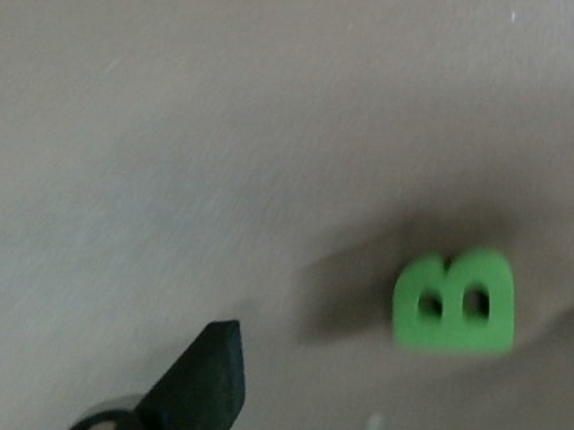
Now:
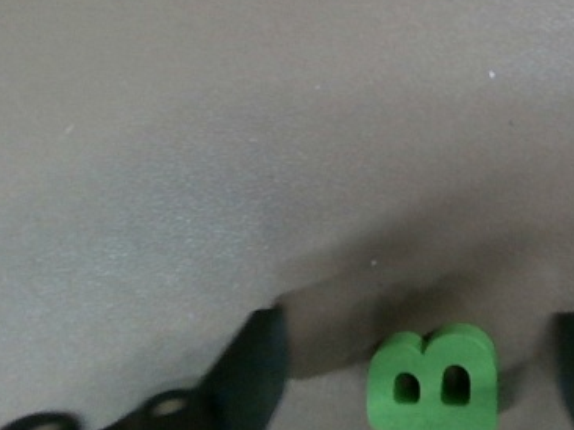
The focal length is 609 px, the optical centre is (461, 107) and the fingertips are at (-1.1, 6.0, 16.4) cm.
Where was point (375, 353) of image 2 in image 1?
[400, 273]
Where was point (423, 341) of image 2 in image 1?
[445, 261]
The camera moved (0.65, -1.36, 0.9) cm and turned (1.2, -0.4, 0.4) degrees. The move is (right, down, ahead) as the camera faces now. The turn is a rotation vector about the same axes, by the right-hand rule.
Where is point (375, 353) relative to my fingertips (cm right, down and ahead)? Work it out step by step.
Same point in image 1: (400, 273)
Lens distortion: small
With the camera's turn undone = (400, 273) rotated by (-1.2, 0.4, -0.4) degrees = (405, 287)
Parallax in y = 287 - 353 = -66 px
Pixels from centre = 287 - 107 = 180 px
Depth = (focal length * move down - pixels from centre * move ahead) / parallax = (609 * (-1.36) - 180 * 0.9) / (-66) = (-828.24 - 162) / (-66) = -990.24 / (-66) = 15.0 cm
Right of the camera = (x - centre x) * depth / focal length = (375 - 461) * 15.0 / 609 = -2.1 cm
Down from the camera = (y - centre y) * depth / focal length = (353 - 107) * 15.0 / 609 = 6.1 cm
From the fingertips = (right, down, depth) - fingertips = (-2.1, 6.1, 15.0) - (-1.1, 6.0, 16.4) = (-1.0, 0.1, -1.4) cm
If I closed now, would that point be between the fingertips? yes
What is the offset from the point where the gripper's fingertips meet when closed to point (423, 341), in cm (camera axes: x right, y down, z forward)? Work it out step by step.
Same point in image 1: (445, 261)
Lens distortion: small
With the camera's turn undone = (445, 261) rotated by (-1.2, 0.4, -0.4) degrees = (450, 275)
Parallax in y = 275 - 341 = -66 px
Pixels from centre = 275 - 107 = 168 px
Depth = (focal length * move down - pixels from centre * move ahead) / parallax = (609 * (-1.36) - 168 * 0.9) / (-66) = (-828.24 - 151.2) / (-66) = -979.44 / (-66) = 14.8 cm
Right of the camera = (x - centre x) * depth / focal length = (423 - 461) * 14.8 / 609 = -0.9 cm
Down from the camera = (y - centre y) * depth / focal length = (341 - 107) * 14.8 / 609 = 5.7 cm
From the fingertips = (right, down, depth) - fingertips = (-0.9, 5.7, 14.8) - (-1.1, 6.0, 16.4) = (0.2, -0.3, -1.6) cm
If I closed now, would that point be between the fingertips? yes
